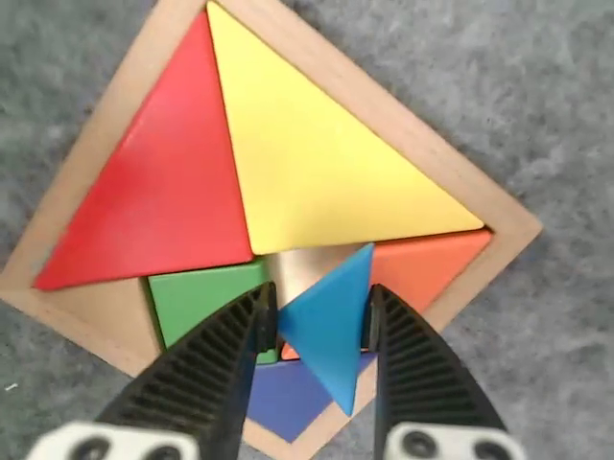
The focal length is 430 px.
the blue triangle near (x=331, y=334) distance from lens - 11.4 cm
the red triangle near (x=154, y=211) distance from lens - 13.0 cm
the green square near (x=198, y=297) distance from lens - 13.5 cm
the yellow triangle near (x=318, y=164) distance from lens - 12.3 cm
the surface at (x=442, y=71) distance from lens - 12.2 cm
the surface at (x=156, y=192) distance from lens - 12.9 cm
